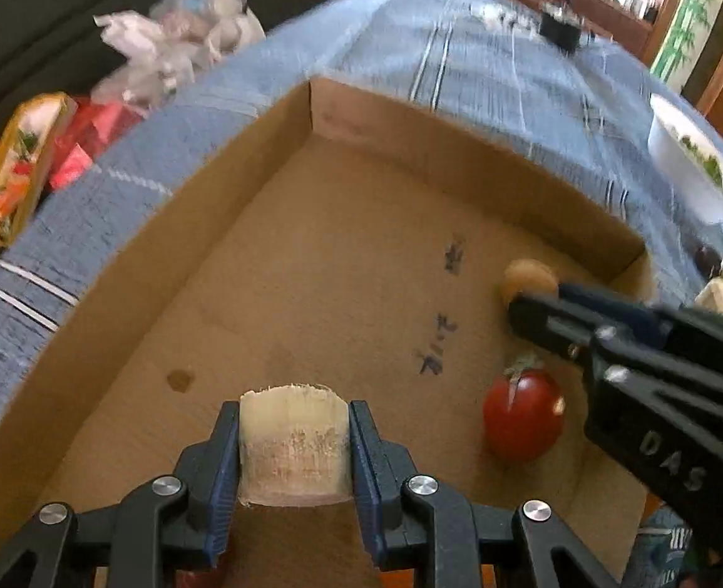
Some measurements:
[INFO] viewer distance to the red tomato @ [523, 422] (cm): 12
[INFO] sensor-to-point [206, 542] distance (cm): 6
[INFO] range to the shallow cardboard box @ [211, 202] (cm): 15
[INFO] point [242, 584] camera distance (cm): 10
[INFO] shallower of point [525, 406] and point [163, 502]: point [163, 502]
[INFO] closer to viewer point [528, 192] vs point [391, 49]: point [528, 192]
